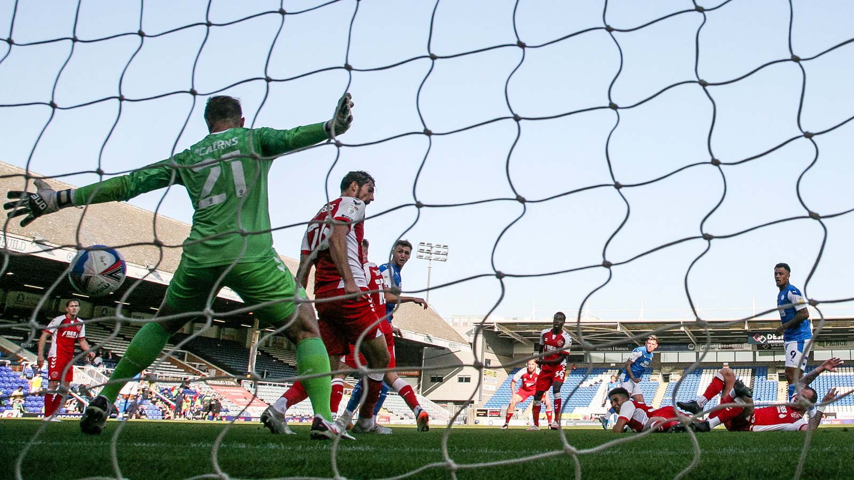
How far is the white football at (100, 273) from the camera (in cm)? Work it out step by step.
Edge pixels: (69, 272), (126, 272)
Actual span ≈ 30.1 cm
Span in pixels = 126 − 69 = 57 px
Focal length ≈ 720 px
Depth = focal length × actual span / span in pixels = 720 × 30.1 / 57 = 380.2 cm
